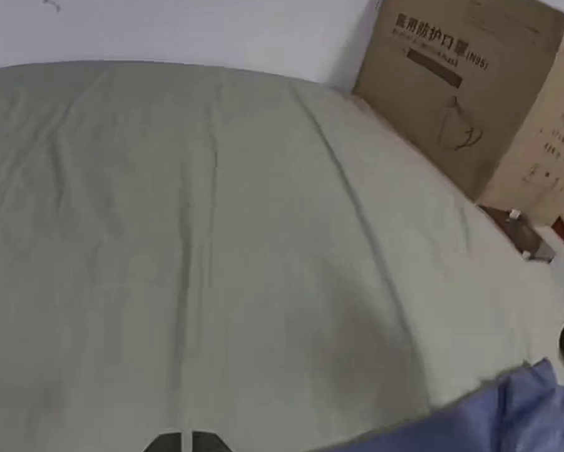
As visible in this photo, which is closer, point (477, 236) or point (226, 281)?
point (226, 281)

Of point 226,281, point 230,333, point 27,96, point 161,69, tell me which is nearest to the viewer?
point 230,333

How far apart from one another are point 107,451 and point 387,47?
117.8cm

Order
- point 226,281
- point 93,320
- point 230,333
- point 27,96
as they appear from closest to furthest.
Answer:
point 93,320
point 230,333
point 226,281
point 27,96

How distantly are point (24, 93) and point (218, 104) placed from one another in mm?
402

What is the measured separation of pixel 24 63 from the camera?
28.31 inches

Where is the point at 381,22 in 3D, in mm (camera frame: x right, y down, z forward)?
(347, -643, 1021)

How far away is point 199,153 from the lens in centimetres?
51.4

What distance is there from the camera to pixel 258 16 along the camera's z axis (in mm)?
916

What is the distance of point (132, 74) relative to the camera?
74.6cm

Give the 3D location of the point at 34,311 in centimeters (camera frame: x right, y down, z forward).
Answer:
(-20.3, 6.7, 23.7)

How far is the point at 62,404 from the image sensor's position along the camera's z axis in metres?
0.191

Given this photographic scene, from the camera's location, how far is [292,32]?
0.984 meters

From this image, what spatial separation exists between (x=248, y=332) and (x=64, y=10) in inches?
35.71

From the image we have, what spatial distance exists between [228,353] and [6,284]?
210 mm

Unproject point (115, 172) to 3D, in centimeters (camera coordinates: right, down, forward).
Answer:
(-20.8, -7.5, 42.1)

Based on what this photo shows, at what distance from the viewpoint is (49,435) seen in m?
0.171

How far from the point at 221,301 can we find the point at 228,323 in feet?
0.079

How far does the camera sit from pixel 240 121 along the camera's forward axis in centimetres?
64.9

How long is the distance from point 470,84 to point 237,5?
61.8cm

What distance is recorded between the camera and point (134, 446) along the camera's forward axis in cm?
19.0

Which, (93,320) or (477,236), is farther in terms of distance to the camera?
(477,236)

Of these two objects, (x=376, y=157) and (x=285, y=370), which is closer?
(x=285, y=370)
